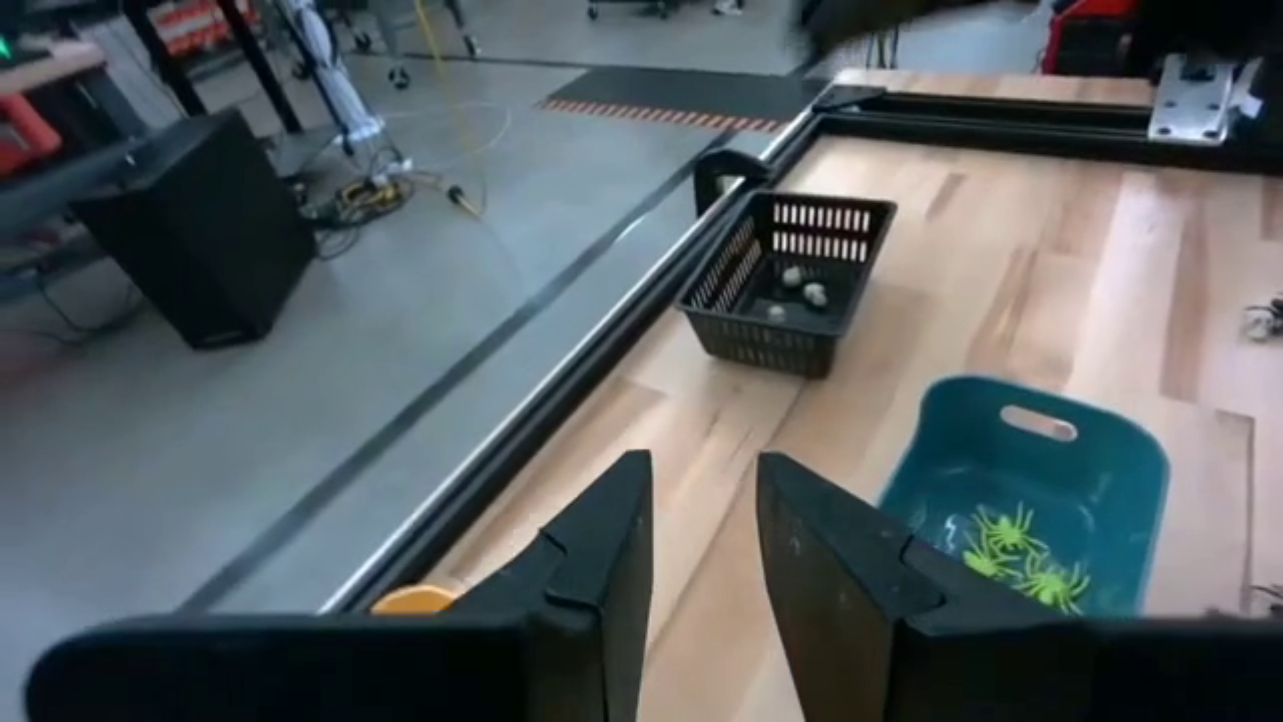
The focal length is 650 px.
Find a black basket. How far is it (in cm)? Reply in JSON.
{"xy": [816, 233], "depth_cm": 50.2}
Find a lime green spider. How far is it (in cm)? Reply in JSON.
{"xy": [1053, 582], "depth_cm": 29.5}
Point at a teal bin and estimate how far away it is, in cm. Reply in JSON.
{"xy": [1027, 488], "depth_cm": 33.2}
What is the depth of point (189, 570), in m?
1.468
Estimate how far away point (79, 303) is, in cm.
250.8
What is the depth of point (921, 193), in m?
0.563
